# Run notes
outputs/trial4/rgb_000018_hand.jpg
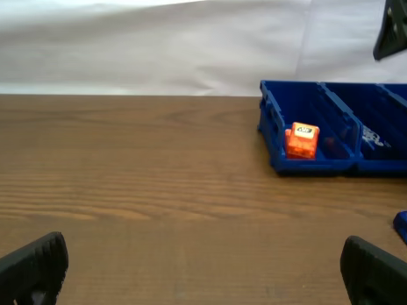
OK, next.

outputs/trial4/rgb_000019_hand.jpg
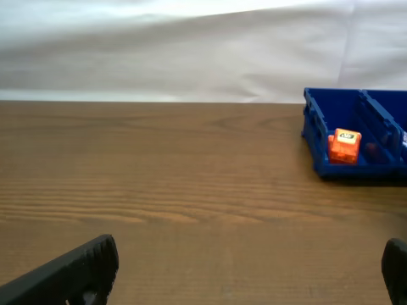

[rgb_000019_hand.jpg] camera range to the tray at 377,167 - 36.5cm.
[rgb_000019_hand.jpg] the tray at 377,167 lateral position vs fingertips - 16.1cm to the right.
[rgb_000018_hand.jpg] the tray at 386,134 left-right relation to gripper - Right.
